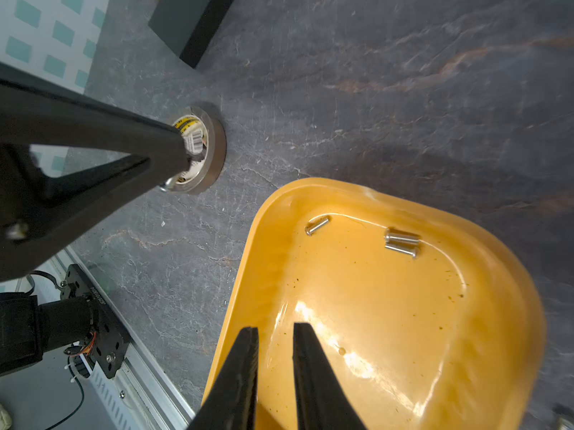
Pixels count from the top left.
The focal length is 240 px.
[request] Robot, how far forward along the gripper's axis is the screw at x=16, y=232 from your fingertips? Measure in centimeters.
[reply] about 1.1 cm
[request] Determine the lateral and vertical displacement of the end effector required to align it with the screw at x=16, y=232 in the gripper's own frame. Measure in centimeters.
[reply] 9.4 cm to the left, 4.2 cm up
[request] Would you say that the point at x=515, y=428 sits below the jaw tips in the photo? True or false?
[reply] true
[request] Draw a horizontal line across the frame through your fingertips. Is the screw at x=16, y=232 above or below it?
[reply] above
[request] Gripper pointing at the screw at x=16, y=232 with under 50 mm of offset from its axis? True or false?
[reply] false
